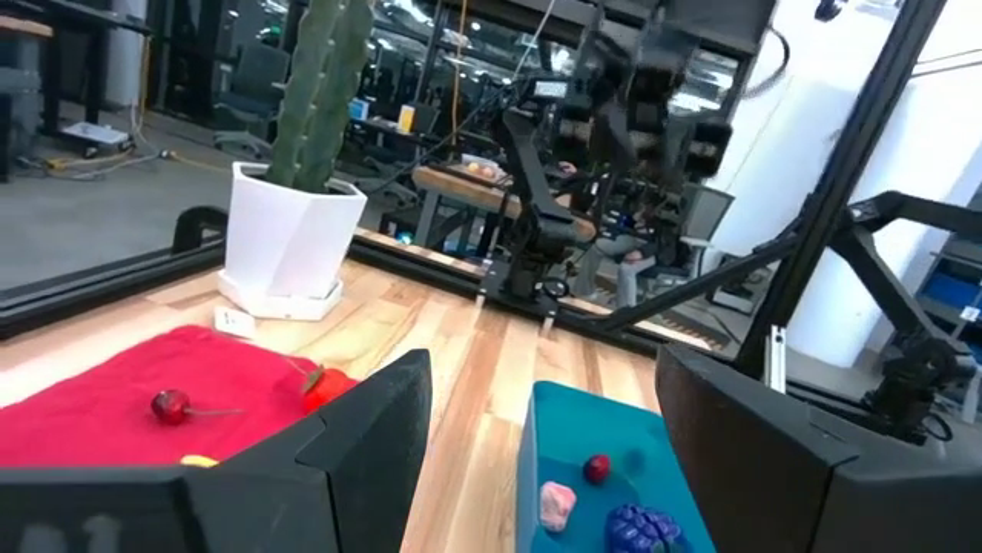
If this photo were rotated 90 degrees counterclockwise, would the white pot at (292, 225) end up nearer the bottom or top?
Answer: bottom
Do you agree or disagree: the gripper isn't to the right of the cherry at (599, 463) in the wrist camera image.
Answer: agree
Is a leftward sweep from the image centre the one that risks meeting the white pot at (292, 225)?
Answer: yes
